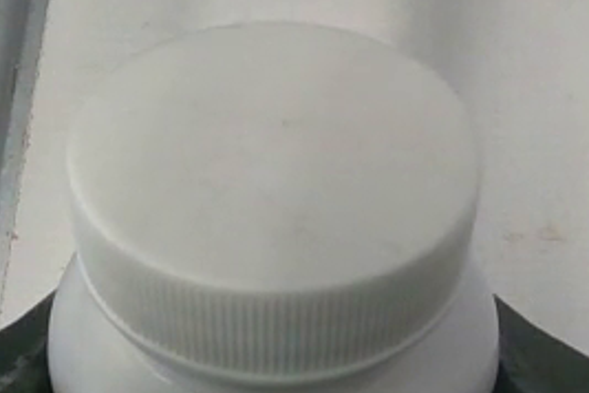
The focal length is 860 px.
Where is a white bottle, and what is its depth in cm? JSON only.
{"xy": [274, 336], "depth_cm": 7.3}
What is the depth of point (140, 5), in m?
0.351
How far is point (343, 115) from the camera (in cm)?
8.5
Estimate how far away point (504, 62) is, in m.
0.323
